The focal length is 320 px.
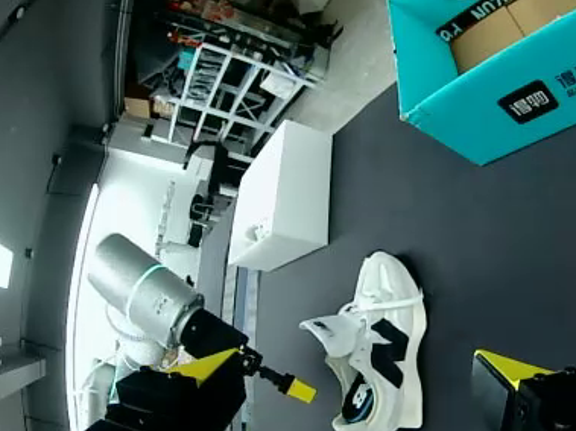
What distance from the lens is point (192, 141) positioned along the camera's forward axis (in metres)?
4.723

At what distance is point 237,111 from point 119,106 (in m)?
2.048

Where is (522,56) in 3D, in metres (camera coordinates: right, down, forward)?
(0.197, -0.151, 0.203)

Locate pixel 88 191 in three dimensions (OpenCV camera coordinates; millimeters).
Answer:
(-3087, -409, 4201)

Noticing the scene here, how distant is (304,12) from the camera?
12.973ft

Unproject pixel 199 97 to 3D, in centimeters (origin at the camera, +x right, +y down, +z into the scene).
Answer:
(-121.0, -153.1, 390.4)

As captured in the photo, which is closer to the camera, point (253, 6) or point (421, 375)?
point (421, 375)

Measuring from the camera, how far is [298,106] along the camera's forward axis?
12.423 feet

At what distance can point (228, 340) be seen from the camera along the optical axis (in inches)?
15.10

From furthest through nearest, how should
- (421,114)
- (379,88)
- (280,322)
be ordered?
(379,88) > (280,322) > (421,114)

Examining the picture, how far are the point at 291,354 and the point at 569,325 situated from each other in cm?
68.7

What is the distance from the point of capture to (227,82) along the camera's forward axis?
4.052 m

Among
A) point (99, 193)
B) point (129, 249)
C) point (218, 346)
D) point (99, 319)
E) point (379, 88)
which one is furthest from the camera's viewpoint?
point (99, 193)

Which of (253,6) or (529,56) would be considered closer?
(529,56)

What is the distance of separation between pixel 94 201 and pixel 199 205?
1923 millimetres

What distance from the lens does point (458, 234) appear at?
0.397 metres

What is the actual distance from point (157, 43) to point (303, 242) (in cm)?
336.3

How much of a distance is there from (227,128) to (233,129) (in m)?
0.447

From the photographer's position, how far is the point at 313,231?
28.25 inches

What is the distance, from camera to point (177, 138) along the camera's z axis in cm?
483.9

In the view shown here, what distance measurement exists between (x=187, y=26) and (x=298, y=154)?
290.7cm

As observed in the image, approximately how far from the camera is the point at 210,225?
12.579ft

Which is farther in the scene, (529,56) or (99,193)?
(99,193)
